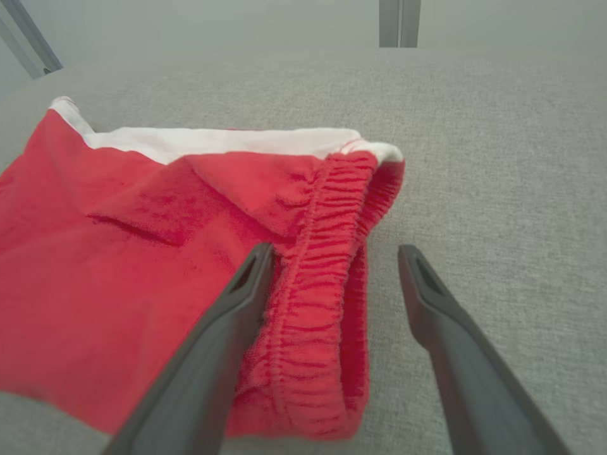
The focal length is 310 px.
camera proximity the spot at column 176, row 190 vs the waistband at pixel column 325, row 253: waistband at pixel column 325, row 253
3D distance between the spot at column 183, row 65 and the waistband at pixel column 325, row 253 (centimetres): 39
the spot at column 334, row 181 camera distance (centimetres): 11
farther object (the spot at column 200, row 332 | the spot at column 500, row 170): spot at column 500, row 170
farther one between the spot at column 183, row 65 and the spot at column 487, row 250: spot at column 183, row 65
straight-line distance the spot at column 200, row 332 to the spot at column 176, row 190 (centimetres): 10
